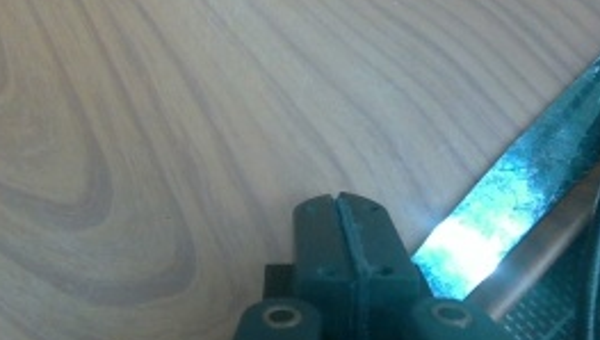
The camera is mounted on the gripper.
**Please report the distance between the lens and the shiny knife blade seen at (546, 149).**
It's about 0.110 metres away.

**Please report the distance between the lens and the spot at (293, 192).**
It's about 0.115 metres away.

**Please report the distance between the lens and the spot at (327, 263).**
It's about 0.078 metres away.

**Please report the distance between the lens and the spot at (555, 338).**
It's about 0.104 metres away.

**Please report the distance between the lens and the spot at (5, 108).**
It's about 0.126 metres away.

